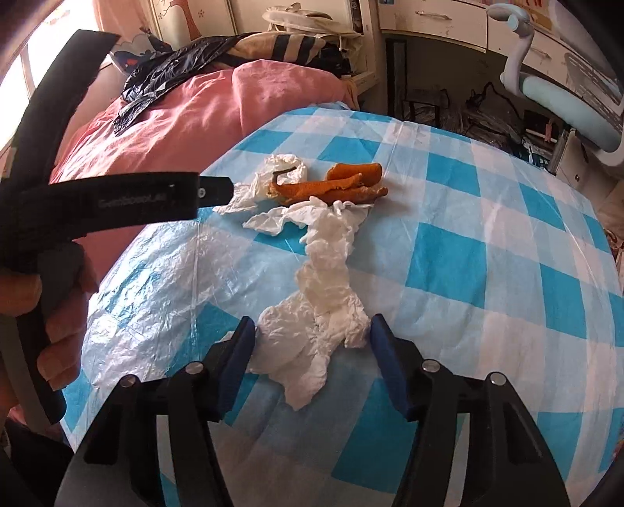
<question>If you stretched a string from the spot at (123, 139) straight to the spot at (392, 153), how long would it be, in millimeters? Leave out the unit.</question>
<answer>442</answer>
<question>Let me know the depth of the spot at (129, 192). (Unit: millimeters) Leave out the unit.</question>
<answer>68</answer>
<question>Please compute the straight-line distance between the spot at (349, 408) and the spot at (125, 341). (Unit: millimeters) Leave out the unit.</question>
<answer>156</answer>
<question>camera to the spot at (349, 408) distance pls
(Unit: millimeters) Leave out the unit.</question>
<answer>98</answer>
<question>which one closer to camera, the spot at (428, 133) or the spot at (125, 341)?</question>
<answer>spot at (125, 341)</answer>
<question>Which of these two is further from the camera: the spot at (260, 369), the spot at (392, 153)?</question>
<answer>spot at (392, 153)</answer>
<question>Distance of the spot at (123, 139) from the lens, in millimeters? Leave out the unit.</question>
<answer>287</answer>
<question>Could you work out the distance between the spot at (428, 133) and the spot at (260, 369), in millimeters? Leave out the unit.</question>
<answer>301</answer>
